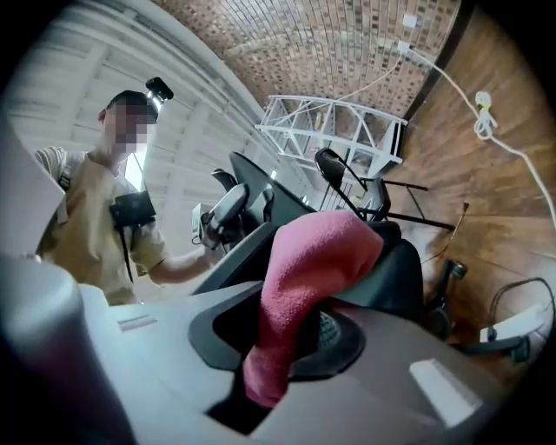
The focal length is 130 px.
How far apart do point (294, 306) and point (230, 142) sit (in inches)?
124.78

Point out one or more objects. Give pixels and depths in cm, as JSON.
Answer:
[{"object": "pink cloth", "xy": [317, 260], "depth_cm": 7.4}]

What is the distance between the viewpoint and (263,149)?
9.823 feet

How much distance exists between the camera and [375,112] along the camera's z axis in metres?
1.119

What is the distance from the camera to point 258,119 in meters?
2.537

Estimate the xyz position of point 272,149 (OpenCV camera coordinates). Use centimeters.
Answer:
(-19.4, -189.9, 332.3)

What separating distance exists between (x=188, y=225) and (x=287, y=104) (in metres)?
2.926

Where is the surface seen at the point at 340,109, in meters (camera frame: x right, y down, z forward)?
(0.863, -1.537, 1.415)

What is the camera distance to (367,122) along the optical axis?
1.394m

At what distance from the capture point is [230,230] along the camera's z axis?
0.803 ft

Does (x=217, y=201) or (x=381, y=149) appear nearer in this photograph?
(x=381, y=149)

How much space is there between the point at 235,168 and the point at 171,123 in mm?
2070

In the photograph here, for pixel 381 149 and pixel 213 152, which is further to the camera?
pixel 213 152

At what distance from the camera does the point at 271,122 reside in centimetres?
169.2

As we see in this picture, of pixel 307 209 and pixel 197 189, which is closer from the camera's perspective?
pixel 307 209

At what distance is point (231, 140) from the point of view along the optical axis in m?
2.513

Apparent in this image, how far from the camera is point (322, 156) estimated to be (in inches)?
25.66

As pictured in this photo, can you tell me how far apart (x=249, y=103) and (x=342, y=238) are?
293.0cm
